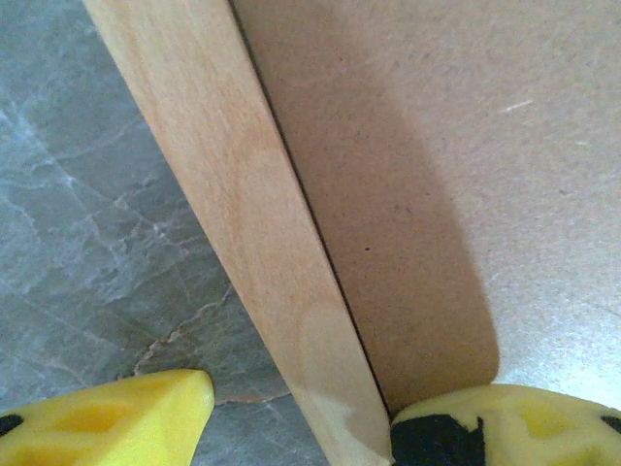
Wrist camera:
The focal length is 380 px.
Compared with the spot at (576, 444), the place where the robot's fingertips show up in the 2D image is higher.
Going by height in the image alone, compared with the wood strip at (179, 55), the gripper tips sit lower.
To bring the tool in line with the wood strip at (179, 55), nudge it left.
